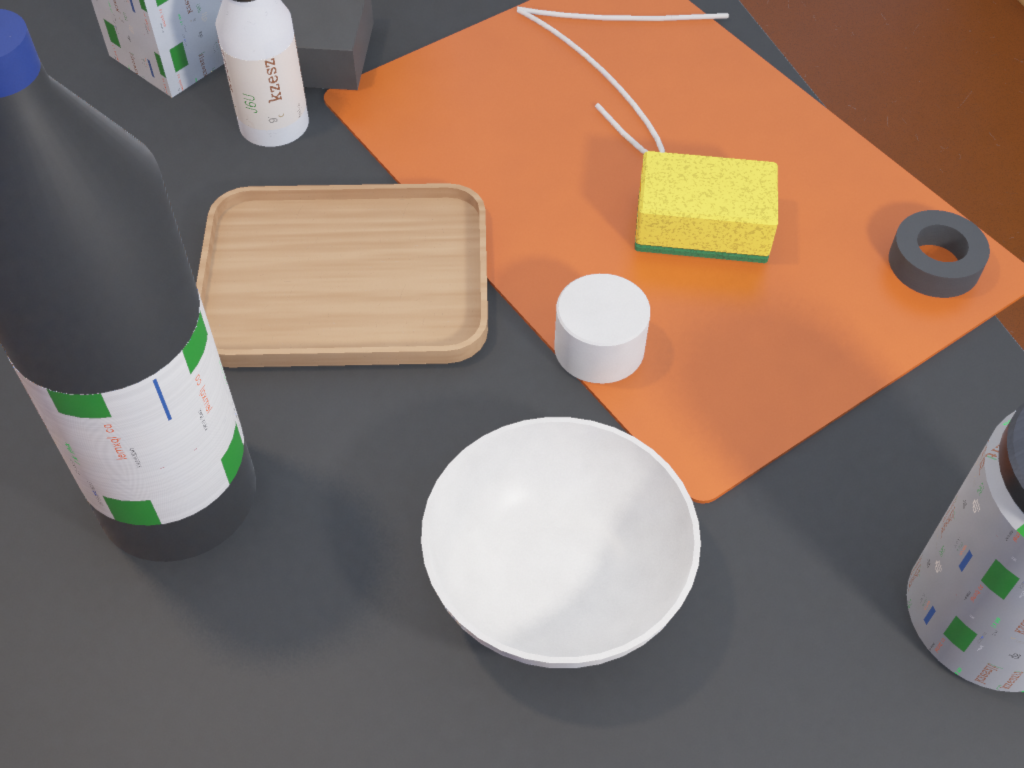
Could you work out the distance between the tray at pixel column 345, row 275 and the cylinder at pixel column 601, row 328, in inches?
7 in
From the camera, how far is the tray at pixel column 345, row 275, in inches?
30 in
What depth would a depth sensor at the camera report for the cylinder at pixel column 601, row 328, in inches?
27 in
Find which of the spot at column 458, row 261 and the spot at column 921, row 544 lies farther from the camera.
the spot at column 458, row 261
From where the camera stands, is the bowl at pixel column 560, row 542 or the spot at column 357, row 215 closer?
the bowl at pixel column 560, row 542
From this vantage point, how far off is the spot at column 53, row 20, in inches?
36 in
Find the distance between the spot at column 275, row 364 and the camera. Answer in inches.
28 in
Where along the depth axis is the spot at column 920, row 353, counting from the camera, in inches?
29 in
